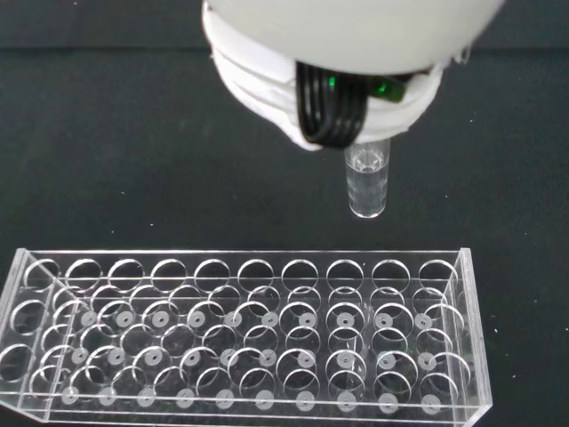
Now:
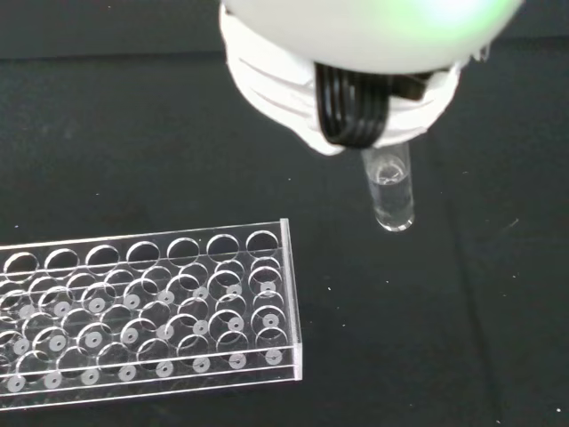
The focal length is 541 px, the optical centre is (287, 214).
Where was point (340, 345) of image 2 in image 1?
[511, 401]
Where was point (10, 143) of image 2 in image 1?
[148, 137]
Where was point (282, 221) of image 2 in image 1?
[460, 251]
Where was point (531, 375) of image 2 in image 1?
out of view
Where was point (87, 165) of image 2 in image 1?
[225, 165]
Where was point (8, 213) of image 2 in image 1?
[144, 211]
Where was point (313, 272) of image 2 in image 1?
hidden
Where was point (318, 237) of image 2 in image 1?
[481, 268]
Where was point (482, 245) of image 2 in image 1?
out of view
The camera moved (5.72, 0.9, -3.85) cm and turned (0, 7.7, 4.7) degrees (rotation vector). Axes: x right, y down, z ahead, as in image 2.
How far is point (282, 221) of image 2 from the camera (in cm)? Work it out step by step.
In image 1: (460, 251)
Lens distortion: small
Corrected for the turn = (460, 251) rotated by (0, -7.7, -4.7) degrees = (385, 239)
Shift in x = 385 - 282 = 103 px
Pixels from centre = 385 - 287 = 98 px
Depth = (focal length * move right - pixels from centre * move ahead) / shift = (541 * 5.72 - 98 * (-3.85)) / 103 = (3094.52 - (-377.3)) / 103 = 3471.82 / 103 = 33.7 cm
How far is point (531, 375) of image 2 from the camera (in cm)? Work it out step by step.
In image 1: out of view, so can't triangulate
Estimated depth ≈ 35.7 cm
